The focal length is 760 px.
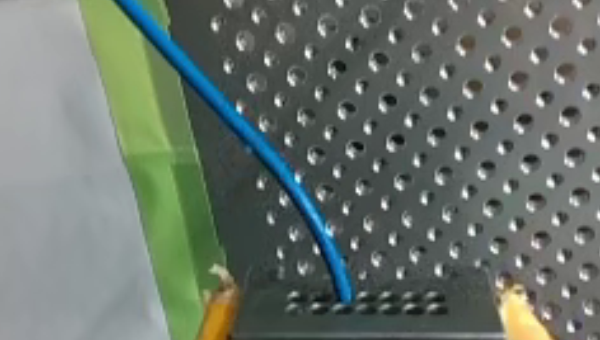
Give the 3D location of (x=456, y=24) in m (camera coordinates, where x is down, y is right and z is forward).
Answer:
(-0.064, 0.069, 0.336)

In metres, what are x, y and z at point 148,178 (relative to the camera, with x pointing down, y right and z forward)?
(0.005, -0.077, 0.400)

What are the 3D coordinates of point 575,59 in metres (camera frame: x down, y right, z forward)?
(-0.048, 0.120, 0.329)

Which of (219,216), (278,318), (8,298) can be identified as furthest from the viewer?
(8,298)

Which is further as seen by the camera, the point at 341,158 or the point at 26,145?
the point at 26,145

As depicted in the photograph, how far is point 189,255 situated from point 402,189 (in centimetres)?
12.2

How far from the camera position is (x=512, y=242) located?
0.36 m

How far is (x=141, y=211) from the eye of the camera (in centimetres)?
40.9

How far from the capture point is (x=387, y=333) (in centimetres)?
10.8

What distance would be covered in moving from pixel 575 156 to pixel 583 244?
4.4cm

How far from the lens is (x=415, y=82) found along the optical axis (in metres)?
0.35

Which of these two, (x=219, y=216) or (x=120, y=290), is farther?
(x=120, y=290)

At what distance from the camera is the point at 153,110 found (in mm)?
386

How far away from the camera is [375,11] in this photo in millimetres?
345

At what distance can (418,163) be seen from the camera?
0.36m

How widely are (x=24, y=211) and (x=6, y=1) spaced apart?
4.53 inches

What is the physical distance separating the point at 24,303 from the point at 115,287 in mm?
65

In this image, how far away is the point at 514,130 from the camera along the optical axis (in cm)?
34.6

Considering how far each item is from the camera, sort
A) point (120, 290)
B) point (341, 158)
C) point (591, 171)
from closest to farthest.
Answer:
1. point (591, 171)
2. point (341, 158)
3. point (120, 290)

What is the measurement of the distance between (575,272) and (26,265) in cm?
30.2

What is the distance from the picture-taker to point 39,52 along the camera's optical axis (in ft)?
1.29

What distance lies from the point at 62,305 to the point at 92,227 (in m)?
0.06

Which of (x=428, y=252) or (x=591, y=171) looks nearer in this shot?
(x=591, y=171)
